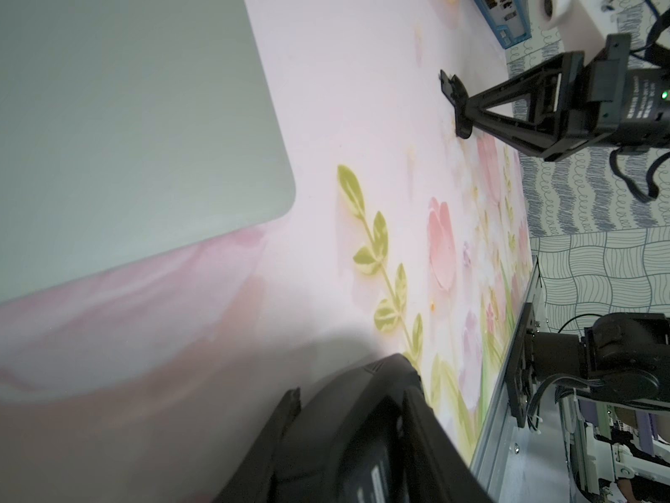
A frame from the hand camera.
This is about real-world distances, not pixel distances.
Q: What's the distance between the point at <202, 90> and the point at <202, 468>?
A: Around 0.095 m.
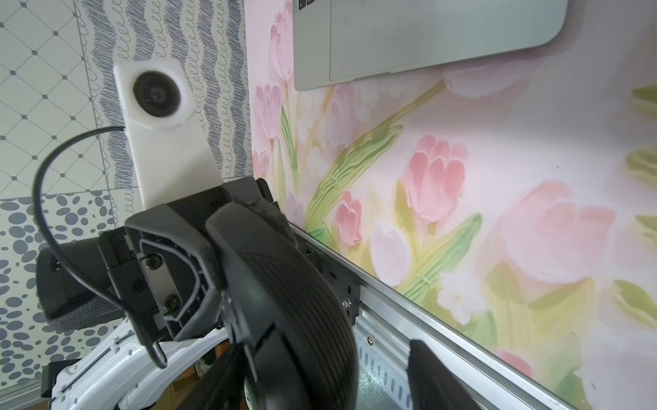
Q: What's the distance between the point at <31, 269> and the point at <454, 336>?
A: Around 0.666 m.
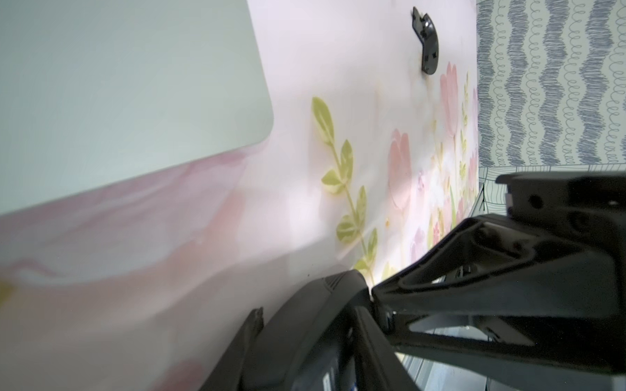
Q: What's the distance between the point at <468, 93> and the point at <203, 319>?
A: Around 0.549 m.
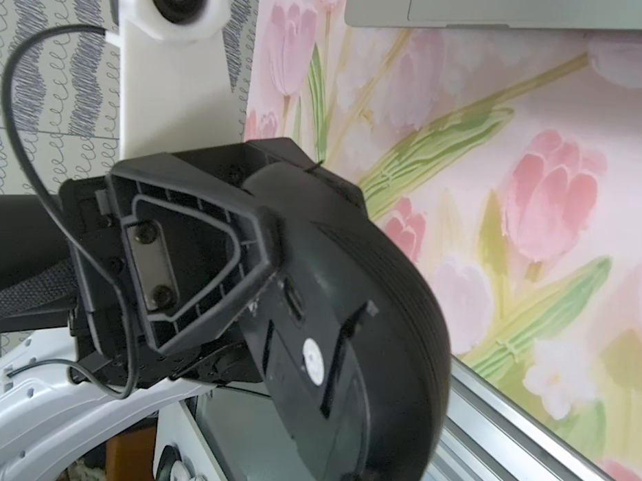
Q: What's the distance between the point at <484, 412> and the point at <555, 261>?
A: Around 0.115 m.
